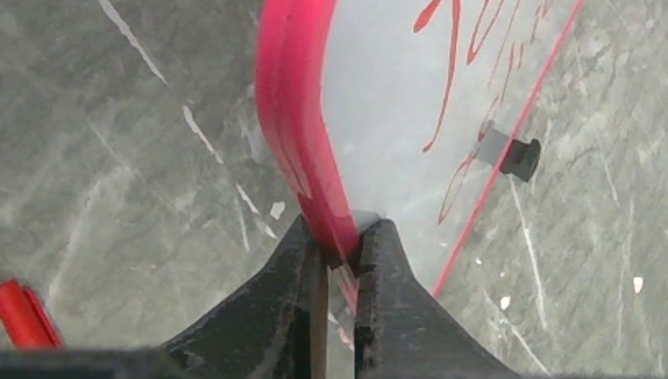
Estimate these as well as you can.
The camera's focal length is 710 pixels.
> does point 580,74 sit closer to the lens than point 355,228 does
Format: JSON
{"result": false}
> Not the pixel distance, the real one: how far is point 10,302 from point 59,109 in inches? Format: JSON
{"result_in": 3.0}
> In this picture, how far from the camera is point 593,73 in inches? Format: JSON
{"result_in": 16.8}
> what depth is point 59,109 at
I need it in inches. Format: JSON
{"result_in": 11.4}
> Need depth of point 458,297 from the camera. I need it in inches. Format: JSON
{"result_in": 14.7}
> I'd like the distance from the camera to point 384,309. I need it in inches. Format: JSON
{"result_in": 3.7}
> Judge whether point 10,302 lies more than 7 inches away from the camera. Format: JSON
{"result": true}
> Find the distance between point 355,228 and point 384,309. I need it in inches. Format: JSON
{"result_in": 1.3}
